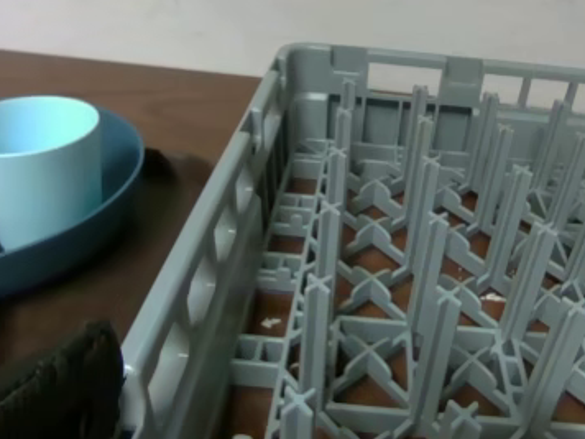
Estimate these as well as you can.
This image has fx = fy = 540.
How far is the blue cup in front of your fingers, counting only the gripper's forward direction, in cm? No need to be exact. roughly 23 cm
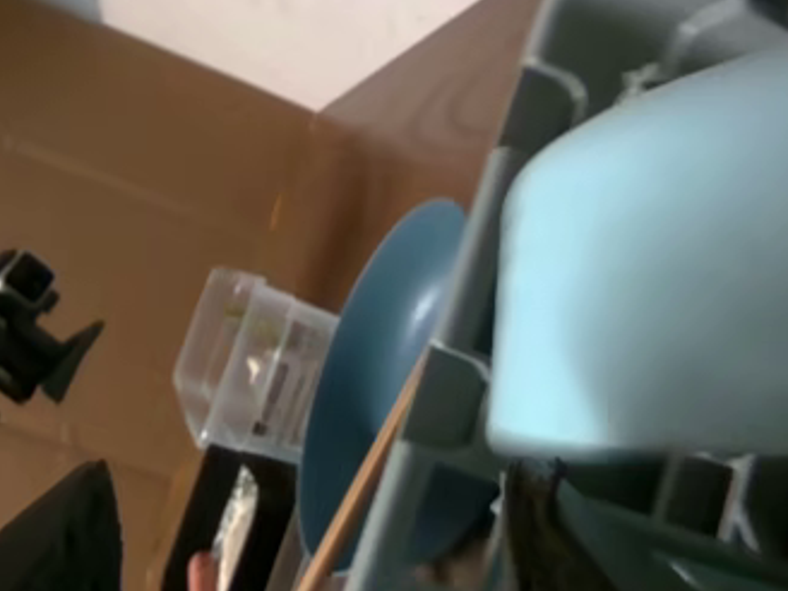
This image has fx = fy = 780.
How far is the blue plate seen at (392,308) in front of your fingers, counting only the gripper's forward direction, in cm? No need to be exact. roughly 35 cm
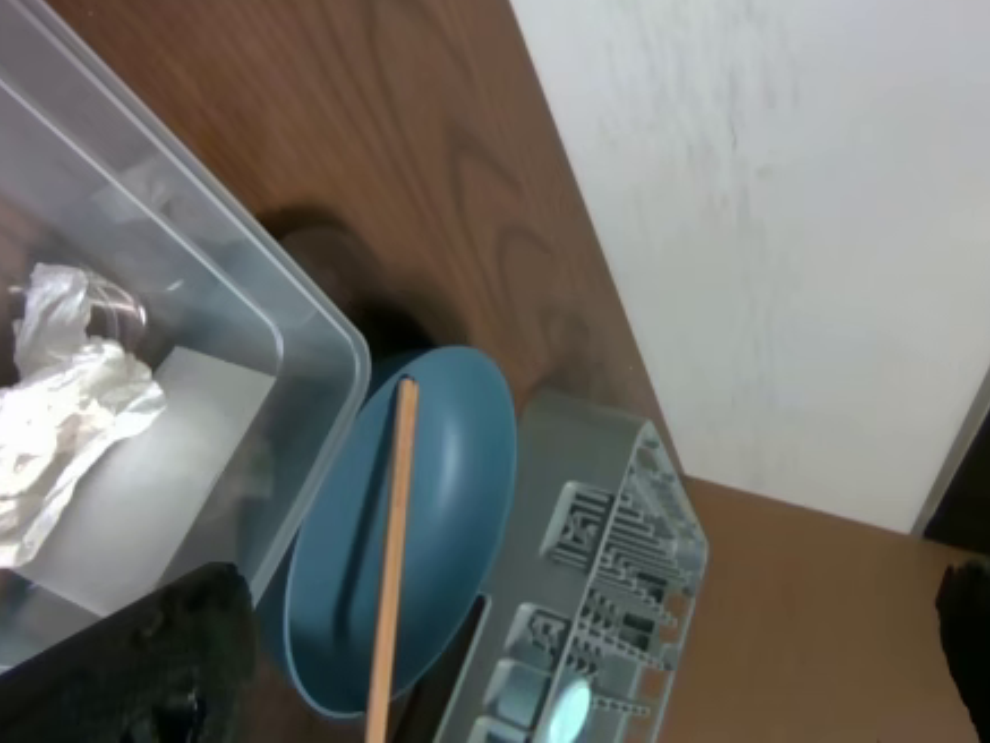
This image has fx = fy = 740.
How far is the blue plate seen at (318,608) in front of your fingers, counting only the gripper's forward direction, in cm? No need to be exact. roughly 23 cm
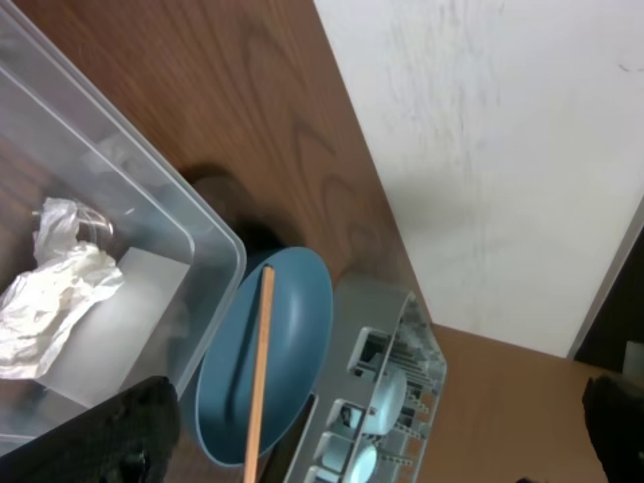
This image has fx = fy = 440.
How far is the blue plate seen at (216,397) in front of your fingers, counting only the gripper's forward direction, in cm? No need to be exact. roughly 23 cm
